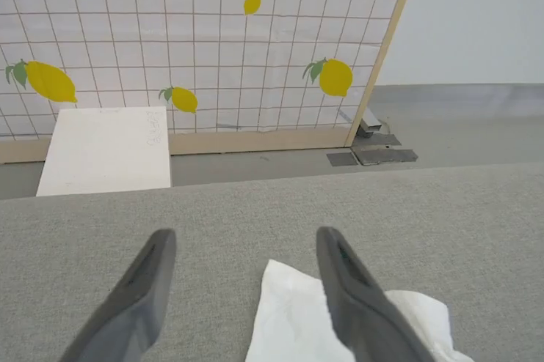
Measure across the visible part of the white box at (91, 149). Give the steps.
Real size: about 22.5 cm
Endpoints: (47, 152), (168, 146)
Size in the image = sqrt((168 - 47)^2 + (152 - 146)^2) = 121 px
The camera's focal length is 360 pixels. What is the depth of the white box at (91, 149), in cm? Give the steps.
Depth = focal length * real size / size in the image = 360 * 22.5 / 121 = 66.9 cm
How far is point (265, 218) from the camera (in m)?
0.298
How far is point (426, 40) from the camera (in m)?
0.969
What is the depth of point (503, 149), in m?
1.006
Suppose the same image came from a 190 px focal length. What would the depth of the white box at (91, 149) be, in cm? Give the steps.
Depth = focal length * real size / size in the image = 190 * 22.5 / 121 = 35.3 cm
